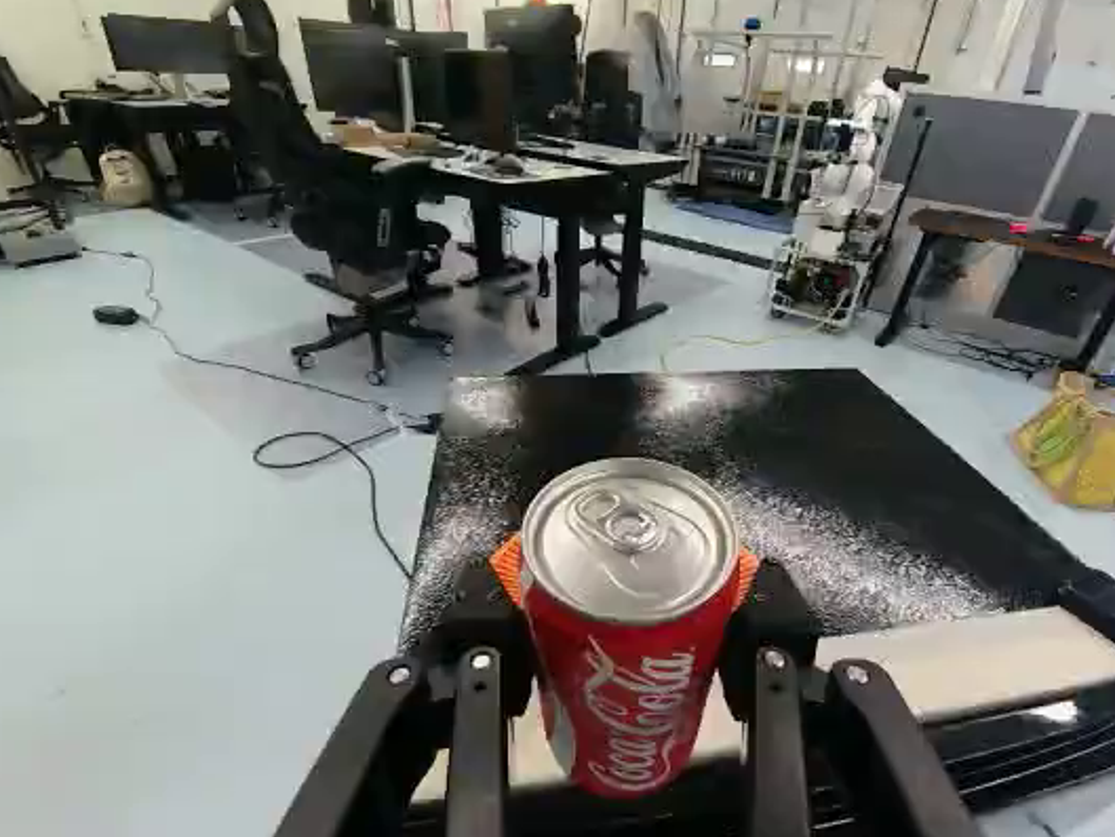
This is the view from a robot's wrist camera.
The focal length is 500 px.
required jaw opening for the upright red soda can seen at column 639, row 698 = 51 millimetres
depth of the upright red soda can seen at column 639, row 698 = 137 millimetres
